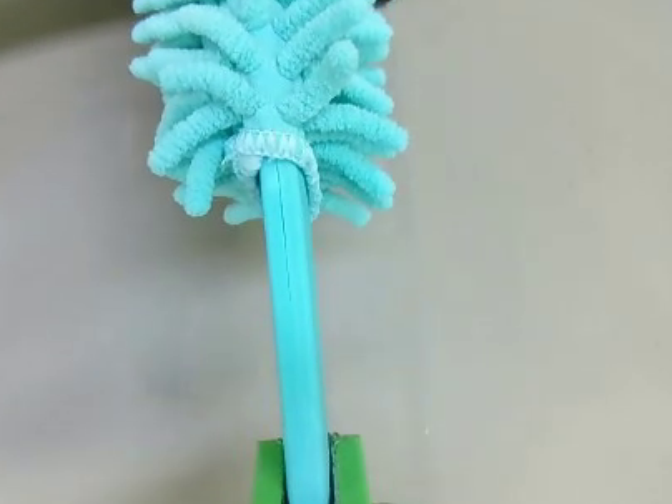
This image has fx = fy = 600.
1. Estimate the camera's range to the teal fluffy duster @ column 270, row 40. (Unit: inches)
approx. 5.0 inches
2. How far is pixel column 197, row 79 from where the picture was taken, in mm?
approx. 121 millimeters
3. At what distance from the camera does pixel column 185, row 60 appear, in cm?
approx. 12.3 centimeters
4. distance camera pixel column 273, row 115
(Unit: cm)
approx. 12.4 centimeters
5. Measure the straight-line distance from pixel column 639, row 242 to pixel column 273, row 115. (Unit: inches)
approx. 10.9 inches
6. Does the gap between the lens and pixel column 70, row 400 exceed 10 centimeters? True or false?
true
